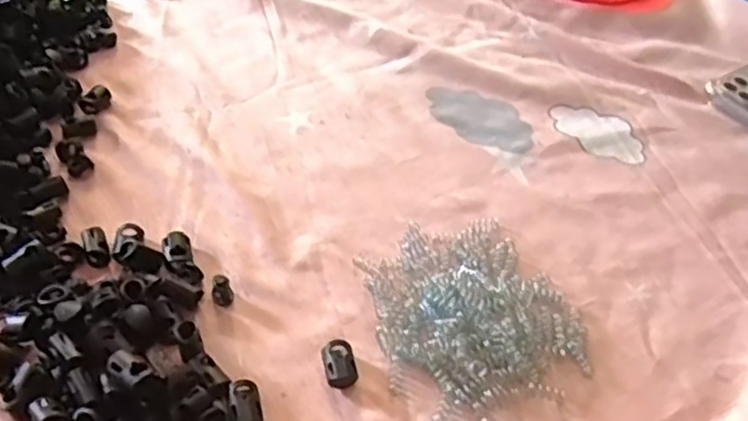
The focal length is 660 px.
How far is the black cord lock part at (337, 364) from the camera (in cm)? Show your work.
Edges: (333, 339), (345, 389)
Actual size ≈ 2.3 cm
Apparent size = √((345 − 333)² + (389 − 339)²) = 51 px
Depth = focal length × actual size ÷ apparent size = 660 × 2.3 ÷ 51 = 29.8 cm
